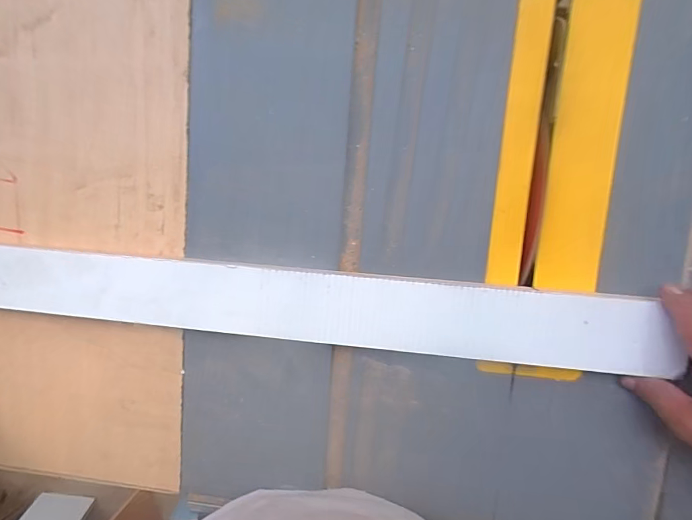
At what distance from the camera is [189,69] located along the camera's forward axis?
0.366m

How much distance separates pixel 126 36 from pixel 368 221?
0.949ft

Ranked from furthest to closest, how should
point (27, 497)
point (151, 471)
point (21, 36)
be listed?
point (27, 497), point (151, 471), point (21, 36)

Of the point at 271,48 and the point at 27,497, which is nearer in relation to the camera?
the point at 271,48

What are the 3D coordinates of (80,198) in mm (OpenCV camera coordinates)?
(-270, -63, 382)

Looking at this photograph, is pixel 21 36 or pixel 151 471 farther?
pixel 151 471

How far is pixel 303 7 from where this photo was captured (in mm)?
357

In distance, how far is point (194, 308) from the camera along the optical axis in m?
0.377

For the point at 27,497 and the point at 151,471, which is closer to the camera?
the point at 151,471

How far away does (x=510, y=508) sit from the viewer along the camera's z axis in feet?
1.376

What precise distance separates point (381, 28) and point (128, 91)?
0.801 ft

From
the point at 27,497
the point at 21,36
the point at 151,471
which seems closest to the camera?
the point at 21,36

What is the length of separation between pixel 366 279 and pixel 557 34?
265 mm

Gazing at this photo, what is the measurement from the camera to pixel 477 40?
37.0 cm

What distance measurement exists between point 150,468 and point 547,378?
0.417 meters

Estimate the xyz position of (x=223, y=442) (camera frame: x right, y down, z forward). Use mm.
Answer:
(-132, 194, 419)

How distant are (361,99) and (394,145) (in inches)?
2.09

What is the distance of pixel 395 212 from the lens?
0.389 m

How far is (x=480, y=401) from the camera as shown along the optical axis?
40.0 centimetres

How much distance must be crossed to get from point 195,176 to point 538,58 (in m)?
0.326

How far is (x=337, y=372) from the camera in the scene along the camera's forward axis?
408mm

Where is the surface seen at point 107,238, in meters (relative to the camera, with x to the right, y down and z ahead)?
(-0.245, -0.023, 0.388)

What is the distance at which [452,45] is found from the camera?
0.371 meters
